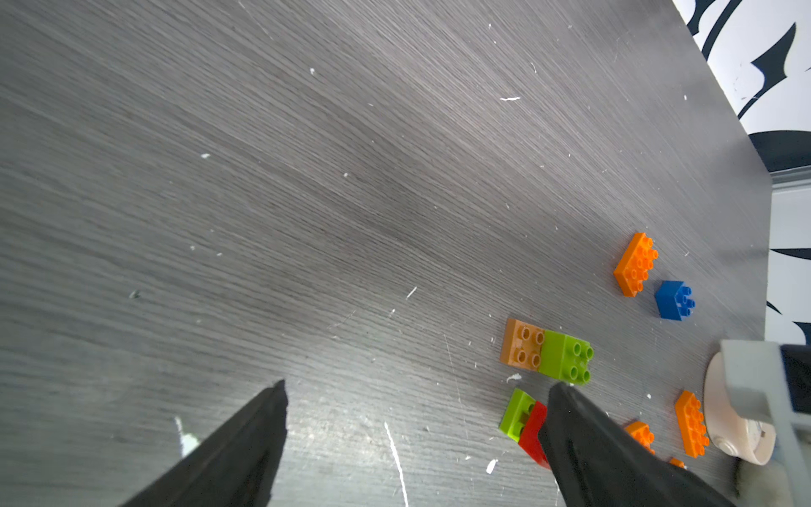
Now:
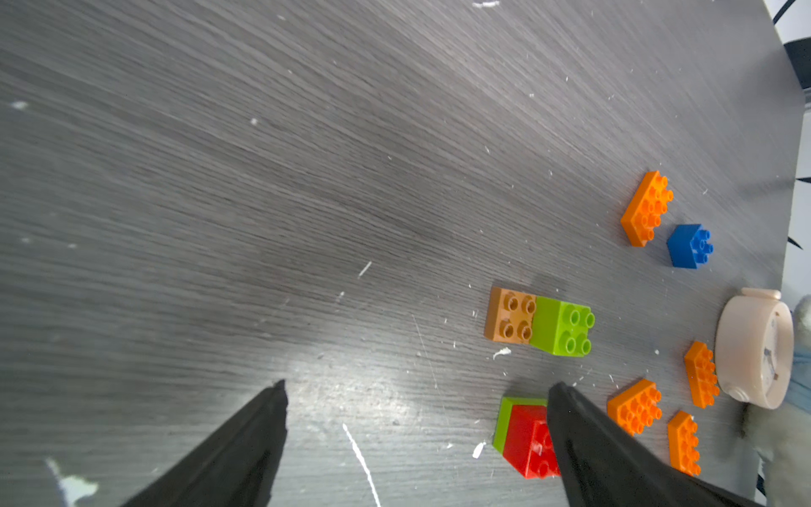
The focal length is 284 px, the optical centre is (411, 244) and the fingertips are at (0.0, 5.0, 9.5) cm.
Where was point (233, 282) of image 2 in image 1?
[318, 292]
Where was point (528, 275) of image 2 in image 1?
[537, 312]
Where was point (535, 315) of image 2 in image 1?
[543, 345]
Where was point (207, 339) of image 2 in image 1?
[295, 335]
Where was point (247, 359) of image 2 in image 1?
[320, 355]
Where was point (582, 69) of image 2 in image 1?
[581, 148]
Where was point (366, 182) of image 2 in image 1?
[417, 224]
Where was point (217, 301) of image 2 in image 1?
[305, 306]
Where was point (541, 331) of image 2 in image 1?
[548, 359]
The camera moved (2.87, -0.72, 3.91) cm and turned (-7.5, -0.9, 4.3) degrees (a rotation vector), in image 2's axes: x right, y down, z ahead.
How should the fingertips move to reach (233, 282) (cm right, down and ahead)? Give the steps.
In image 1: (318, 292)
Lens distortion: small
Without the rotation = (318, 292) rotated by (7.5, 0.9, -4.3) degrees = (327, 261)
Disparity in x = 327 − 233 = 94 px
Pixels from centre = 327 − 411 = -84 px
Depth = (focal length × move right − pixels from centre × move ahead) / disparity = (284 × 2.87 − (-84) × 3.91) / 94 = (815.08 − (-328.44)) / 94 = 1143.52 / 94 = 12.2 cm
Right of the camera = (x − centre x) × depth / focal length = (233 − 411) × 12.2 / 284 = -7.6 cm
Down from the camera = (y − centre y) × depth / focal length = (282 − 244) × 12.2 / 284 = 1.6 cm
Offset = (right, down, depth) − fingertips = (-7.6, 1.6, 12.2) − (0.0, 5.0, 9.5) = (-7.6, -3.4, 2.7) cm
Between the fingers? no
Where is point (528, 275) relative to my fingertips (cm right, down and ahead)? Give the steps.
In image 1: (537, 312)
Lens distortion: small
Without the rotation = (537, 312) rotated by (7.5, 0.9, -4.3) degrees = (543, 264)
Disparity in x = 543 − 528 = 15 px
Pixels from centre = 543 − 411 = 132 px
Depth = (focal length × move right − pixels from centre × move ahead) / disparity = (284 × 2.87 − 132 × 3.91) / 15 = (815.08 − 516.12) / 15 = 298.96 / 15 = 19.9 cm
Right of the camera ≈ 8.2 cm
Down from the camera ≈ 2.0 cm
Offset = (right, down, depth) − fingertips = (8.2, 2.0, 19.9) − (0.0, 5.0, 9.5) = (8.2, -3.0, 10.4) cm
Between the fingers? no
